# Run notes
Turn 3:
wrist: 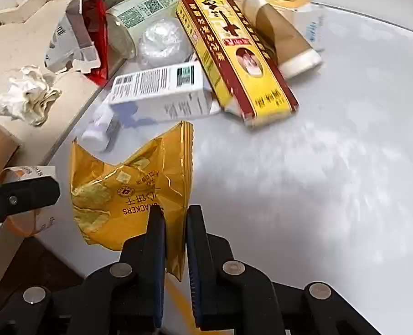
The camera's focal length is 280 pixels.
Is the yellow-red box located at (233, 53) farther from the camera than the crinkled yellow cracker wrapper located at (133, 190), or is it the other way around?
the yellow-red box
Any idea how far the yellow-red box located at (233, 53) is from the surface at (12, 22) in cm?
60.2cm
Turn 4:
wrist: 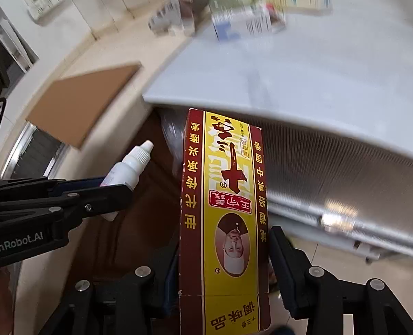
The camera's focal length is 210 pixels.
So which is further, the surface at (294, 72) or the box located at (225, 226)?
the surface at (294, 72)
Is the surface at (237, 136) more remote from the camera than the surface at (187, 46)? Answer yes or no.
no
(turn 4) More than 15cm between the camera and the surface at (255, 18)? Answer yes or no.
yes
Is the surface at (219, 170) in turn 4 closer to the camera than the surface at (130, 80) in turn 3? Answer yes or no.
yes
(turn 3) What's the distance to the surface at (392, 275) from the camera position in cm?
16.0cm
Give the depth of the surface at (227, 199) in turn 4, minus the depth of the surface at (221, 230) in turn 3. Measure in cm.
-8.5cm
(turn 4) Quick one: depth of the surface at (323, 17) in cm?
26.5cm
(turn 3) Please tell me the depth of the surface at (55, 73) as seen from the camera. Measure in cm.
31.8cm
